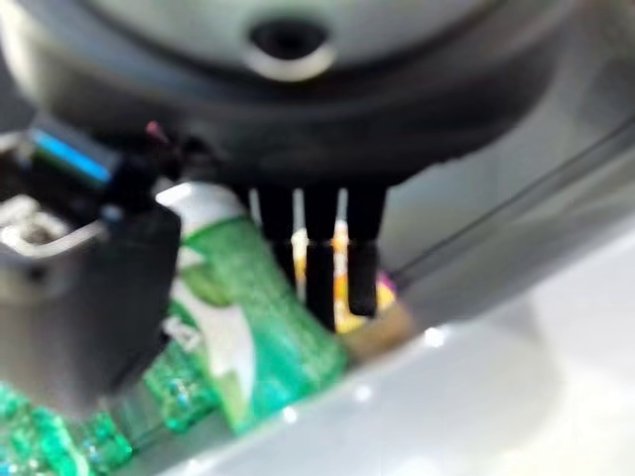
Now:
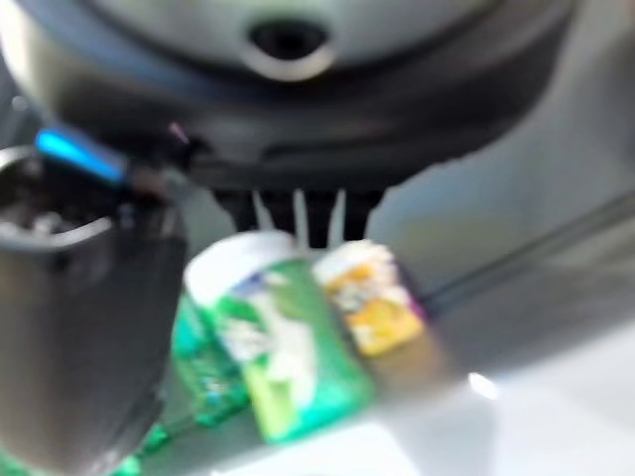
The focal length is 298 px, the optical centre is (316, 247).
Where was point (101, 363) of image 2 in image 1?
on the gripper
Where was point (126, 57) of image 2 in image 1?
on the gripper
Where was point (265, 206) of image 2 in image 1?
on the gripper
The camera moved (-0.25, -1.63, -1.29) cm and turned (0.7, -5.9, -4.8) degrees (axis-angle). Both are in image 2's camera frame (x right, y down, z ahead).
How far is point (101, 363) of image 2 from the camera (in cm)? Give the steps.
Same point in image 1: it moves with the camera, so can't triangulate
Estimated depth ~ 6.2 cm
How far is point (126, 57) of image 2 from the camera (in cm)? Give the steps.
Same point in image 1: it moves with the camera, so can't triangulate
Estimated depth ~ 4.2 cm
